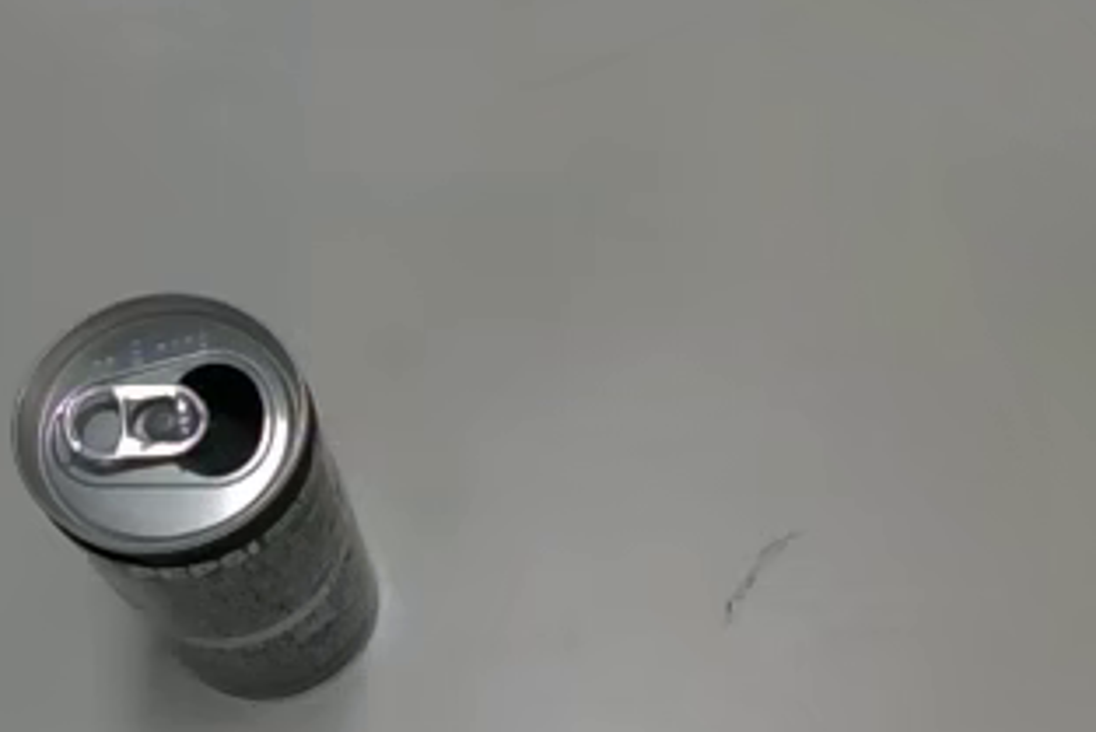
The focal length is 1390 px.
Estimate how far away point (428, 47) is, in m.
0.407
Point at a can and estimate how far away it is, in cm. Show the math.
Location: (194, 464)
Endpoints: (113, 586), (312, 399)
Apparent span = √((312 - 113)² + (586 - 399)²) = 273 px
True span ≈ 5.1 cm
Depth = focal length × true span / apparent span = 1390 × 5.1 / 273 = 26.0 cm
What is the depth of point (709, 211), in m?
0.397
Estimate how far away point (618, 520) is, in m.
0.361
